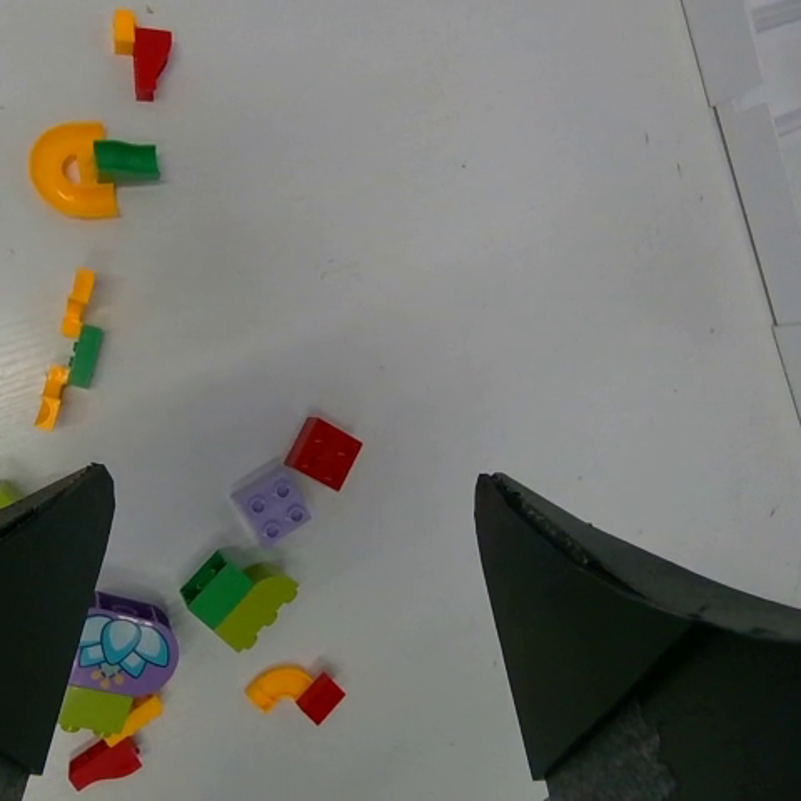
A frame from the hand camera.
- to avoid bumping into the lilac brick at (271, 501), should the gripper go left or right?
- right
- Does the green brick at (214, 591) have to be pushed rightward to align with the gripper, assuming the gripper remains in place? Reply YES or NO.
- YES
